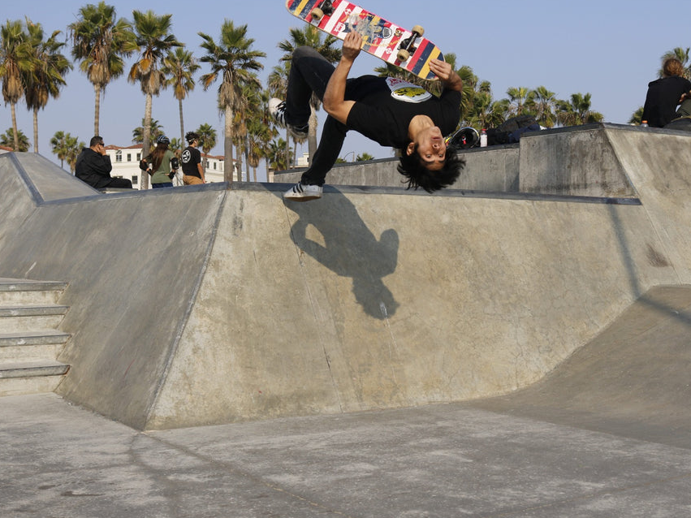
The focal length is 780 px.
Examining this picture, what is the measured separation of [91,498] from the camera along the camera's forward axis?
11.8 feet

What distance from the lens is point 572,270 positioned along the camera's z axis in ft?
24.5

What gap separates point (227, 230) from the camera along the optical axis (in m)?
6.04

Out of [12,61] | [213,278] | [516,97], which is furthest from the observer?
[516,97]

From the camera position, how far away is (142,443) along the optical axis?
15.4ft

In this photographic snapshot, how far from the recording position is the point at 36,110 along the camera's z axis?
55236 mm

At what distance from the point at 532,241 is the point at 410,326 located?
73.7 inches

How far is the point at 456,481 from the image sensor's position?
12.5 ft

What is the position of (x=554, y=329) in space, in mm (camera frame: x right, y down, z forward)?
(1893, 635, 6949)

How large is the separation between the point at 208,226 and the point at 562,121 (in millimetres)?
67220

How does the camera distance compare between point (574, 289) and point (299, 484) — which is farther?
point (574, 289)

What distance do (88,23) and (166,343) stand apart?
5443 centimetres

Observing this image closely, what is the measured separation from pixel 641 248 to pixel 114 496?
6301 millimetres

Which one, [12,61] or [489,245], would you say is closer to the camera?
[489,245]

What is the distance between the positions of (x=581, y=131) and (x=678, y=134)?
135 cm

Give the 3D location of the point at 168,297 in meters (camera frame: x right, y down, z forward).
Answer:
(-1.32, 0.29, 5.87)

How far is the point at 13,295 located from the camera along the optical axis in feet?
23.6

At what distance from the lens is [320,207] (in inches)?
261

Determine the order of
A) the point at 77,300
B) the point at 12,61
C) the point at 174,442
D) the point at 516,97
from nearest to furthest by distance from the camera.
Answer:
1. the point at 174,442
2. the point at 77,300
3. the point at 12,61
4. the point at 516,97

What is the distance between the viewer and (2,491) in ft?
12.1

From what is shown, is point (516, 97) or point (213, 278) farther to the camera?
point (516, 97)

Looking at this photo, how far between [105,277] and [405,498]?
4.28 metres

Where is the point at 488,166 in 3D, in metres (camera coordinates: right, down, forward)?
(2.13, -1.38, 11.54)
